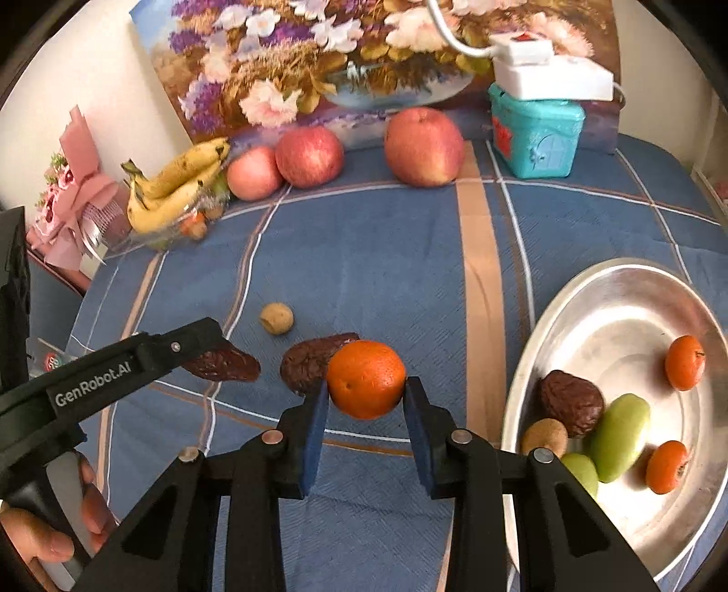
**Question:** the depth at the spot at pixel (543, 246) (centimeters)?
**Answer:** The camera is 16.9 centimeters from the spot at pixel (543, 246).

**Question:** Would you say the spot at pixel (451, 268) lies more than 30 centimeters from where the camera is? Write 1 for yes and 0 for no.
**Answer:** 0

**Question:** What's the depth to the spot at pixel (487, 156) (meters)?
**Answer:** That's 0.236 meters.

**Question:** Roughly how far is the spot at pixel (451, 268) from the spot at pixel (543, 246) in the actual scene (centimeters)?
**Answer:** About 7.5 centimeters, straight-line.

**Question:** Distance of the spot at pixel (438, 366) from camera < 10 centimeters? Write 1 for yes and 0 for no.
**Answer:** 0

